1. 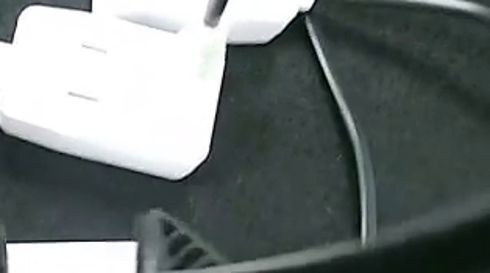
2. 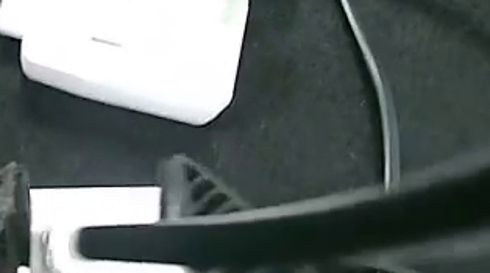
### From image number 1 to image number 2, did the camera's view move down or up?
down

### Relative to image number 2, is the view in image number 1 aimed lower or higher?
higher

